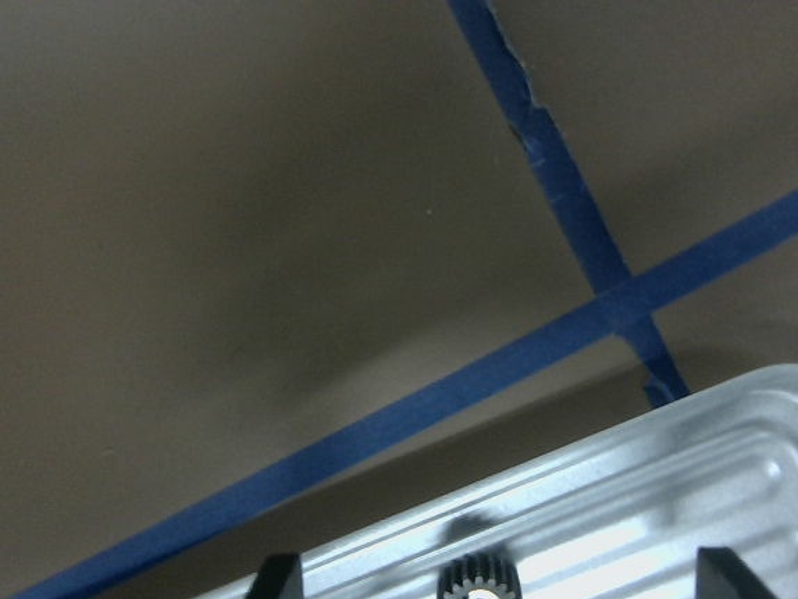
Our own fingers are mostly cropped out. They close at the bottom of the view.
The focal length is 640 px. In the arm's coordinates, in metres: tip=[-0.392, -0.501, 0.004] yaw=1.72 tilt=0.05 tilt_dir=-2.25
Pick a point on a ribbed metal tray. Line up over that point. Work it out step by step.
Ribbed metal tray: at (756, 460)
Where the gripper would land: (496, 570)
Offset right in the picture ≈ 0.066 m
Offset up in the picture ≈ 0.027 m
Picture right, in the arm's axes = (cos(yaw), sin(yaw)) = (cos(1.72), sin(1.72)) = (-0.149, 0.989)
Picture up, in the arm's axes = (-sin(yaw), cos(yaw)) = (-0.989, -0.149)
Move = offset right × picture right + offset up × picture up = 0.066 × (-0.149, 0.989) + 0.027 × (-0.989, -0.149) = (-0.037, 0.061) m
New position = tip + move = (-0.392, -0.501) + (-0.037, 0.061) = (-0.429, -0.440) m
Distance to move = √((-0.037)² + 0.061²) = 0.071 m
Lined up before the move (within 0.02 m)? 0.071 ≥ 0.02, so no
